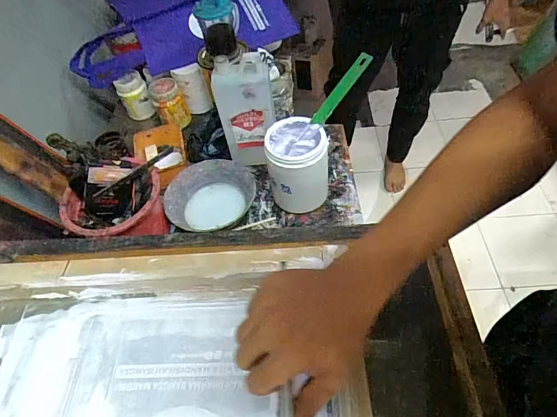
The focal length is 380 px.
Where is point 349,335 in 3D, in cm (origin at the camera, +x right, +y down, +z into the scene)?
(5.5, 9.8, 29.5)

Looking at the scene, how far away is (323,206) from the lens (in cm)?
68.5

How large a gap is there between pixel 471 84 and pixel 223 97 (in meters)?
1.854

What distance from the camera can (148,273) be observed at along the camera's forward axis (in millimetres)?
426

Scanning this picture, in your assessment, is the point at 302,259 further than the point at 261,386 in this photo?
Yes

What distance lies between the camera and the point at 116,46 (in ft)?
2.772

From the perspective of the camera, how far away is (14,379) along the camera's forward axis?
395mm

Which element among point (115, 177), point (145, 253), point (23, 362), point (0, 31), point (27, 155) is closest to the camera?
point (23, 362)

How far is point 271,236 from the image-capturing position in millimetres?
487

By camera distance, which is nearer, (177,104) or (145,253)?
(145,253)

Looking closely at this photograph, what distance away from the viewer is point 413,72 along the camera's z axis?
139.7cm

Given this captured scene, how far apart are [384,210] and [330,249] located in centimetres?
130.1

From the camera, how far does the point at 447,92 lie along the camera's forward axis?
1922 mm

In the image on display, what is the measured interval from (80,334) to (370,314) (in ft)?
1.052

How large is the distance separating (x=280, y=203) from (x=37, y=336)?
0.394 m

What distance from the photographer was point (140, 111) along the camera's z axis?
87.9 cm

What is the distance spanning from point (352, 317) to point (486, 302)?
128.1 centimetres

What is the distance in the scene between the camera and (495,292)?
1.358 meters

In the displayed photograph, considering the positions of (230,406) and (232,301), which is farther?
(232,301)

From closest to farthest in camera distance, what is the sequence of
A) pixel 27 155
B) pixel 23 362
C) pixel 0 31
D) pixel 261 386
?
pixel 261 386 < pixel 23 362 < pixel 27 155 < pixel 0 31

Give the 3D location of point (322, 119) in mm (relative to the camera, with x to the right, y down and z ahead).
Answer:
(68, -140, 600)

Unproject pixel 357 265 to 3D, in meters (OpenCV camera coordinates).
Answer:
(0.063, 0.046, 0.304)

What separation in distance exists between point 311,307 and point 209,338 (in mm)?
165
